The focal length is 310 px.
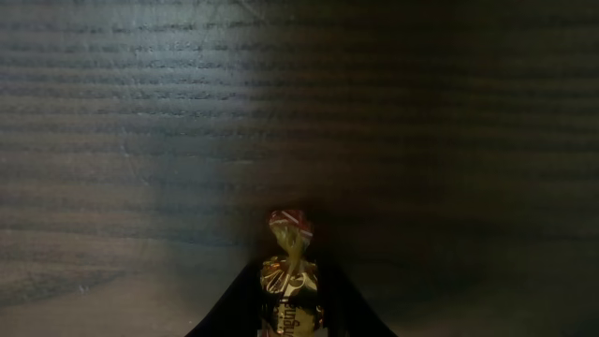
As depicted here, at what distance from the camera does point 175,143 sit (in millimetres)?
79

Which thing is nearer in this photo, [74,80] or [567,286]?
[74,80]

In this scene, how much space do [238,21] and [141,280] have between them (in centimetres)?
8.2

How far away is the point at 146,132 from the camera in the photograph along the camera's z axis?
0.256 feet

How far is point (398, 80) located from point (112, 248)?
9.3 cm

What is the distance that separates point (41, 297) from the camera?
0.10 meters

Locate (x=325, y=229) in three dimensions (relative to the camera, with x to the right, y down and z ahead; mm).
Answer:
(8, 17, 89)

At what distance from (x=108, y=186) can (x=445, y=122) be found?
3.60 inches

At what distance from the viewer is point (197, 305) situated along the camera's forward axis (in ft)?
0.33

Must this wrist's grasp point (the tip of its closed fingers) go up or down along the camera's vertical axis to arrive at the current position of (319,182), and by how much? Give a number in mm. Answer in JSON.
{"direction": "up", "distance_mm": 28}

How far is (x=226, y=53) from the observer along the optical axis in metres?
0.07

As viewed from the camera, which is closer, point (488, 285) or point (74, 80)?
point (74, 80)

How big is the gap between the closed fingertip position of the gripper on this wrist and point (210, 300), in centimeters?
3.1

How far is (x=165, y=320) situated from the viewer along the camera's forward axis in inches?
4.06

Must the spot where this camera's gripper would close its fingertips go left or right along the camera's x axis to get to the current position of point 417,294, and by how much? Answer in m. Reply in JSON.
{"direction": "right", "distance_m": 0.038}

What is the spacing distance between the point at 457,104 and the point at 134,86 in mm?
79

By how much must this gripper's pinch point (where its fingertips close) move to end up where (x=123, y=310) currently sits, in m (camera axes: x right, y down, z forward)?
(-0.059, 0.016, 0.002)

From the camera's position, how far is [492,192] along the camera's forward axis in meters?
0.08

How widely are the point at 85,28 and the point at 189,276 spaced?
0.07 metres

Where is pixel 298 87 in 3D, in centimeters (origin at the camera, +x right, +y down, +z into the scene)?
(0.0, -2.0, 7.4)

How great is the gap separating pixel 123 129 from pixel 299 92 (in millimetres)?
46

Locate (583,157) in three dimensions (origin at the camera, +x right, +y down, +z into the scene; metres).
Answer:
(0.075, -0.004, 0.080)

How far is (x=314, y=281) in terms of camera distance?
8.2 centimetres

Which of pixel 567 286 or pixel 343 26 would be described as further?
pixel 567 286

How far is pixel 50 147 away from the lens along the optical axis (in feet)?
0.26
